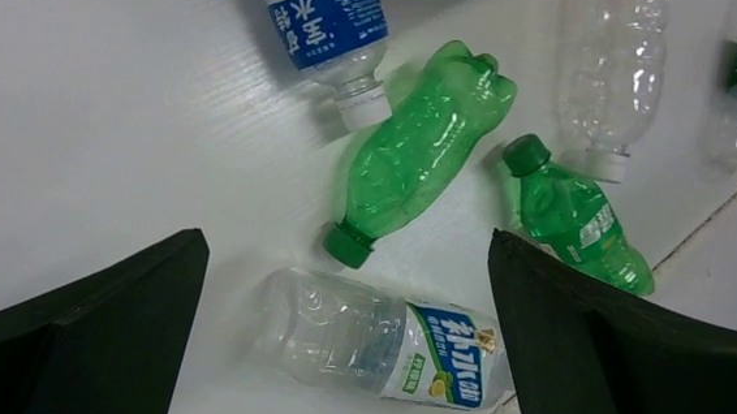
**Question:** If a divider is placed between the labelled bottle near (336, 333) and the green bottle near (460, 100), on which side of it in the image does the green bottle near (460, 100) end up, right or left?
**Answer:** right

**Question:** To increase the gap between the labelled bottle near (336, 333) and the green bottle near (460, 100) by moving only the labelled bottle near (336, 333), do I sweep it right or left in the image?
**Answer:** left

